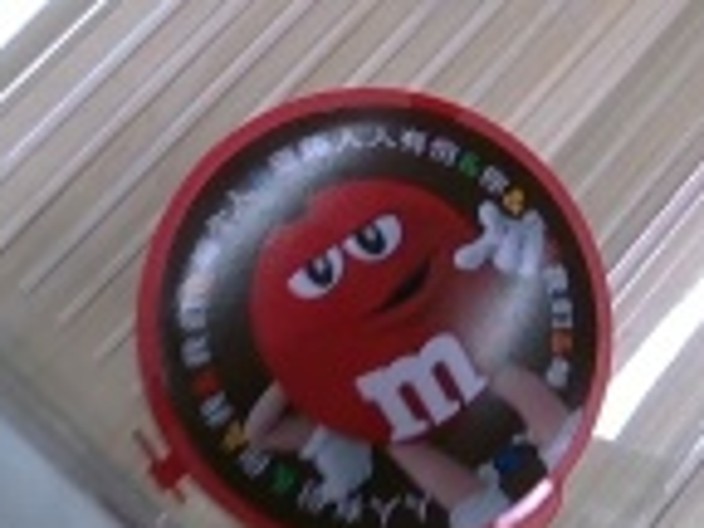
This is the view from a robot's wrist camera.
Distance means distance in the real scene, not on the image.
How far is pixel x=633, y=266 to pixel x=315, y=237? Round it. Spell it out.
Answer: Eleven centimetres.
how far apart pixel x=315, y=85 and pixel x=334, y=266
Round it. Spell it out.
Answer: Ten centimetres.
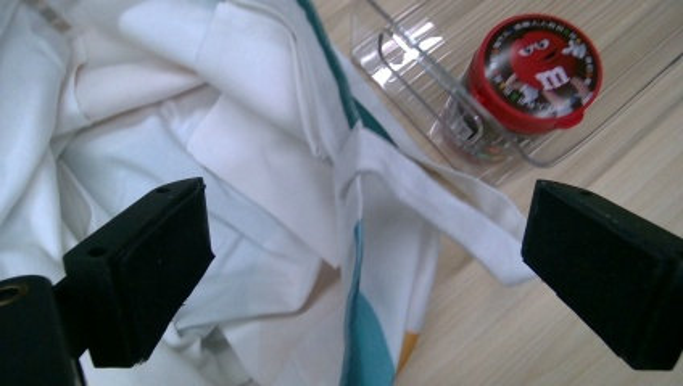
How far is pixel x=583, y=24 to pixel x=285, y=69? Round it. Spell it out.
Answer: Twenty-four centimetres.
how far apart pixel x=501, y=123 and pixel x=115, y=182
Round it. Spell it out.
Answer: Twenty-six centimetres.
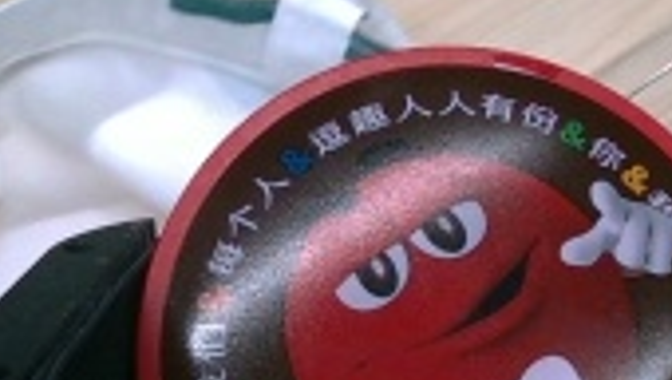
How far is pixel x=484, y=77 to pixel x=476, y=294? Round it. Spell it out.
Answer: Two centimetres.
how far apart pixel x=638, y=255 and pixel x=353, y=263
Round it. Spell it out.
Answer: Three centimetres.
